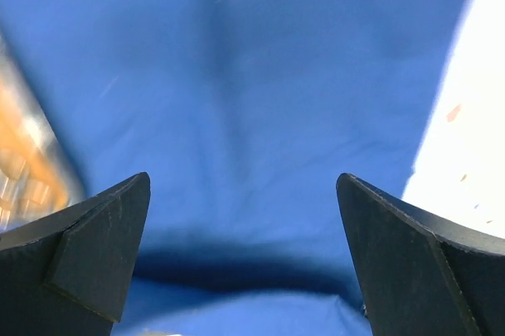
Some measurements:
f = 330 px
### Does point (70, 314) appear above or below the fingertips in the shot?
In the shot, point (70, 314) is below the fingertips.

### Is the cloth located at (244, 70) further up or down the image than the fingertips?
The cloth located at (244, 70) is further up in the image.

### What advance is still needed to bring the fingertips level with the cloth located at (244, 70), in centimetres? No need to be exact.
The fingertips would draw even with the cloth located at (244, 70) after a forward move of 8cm.

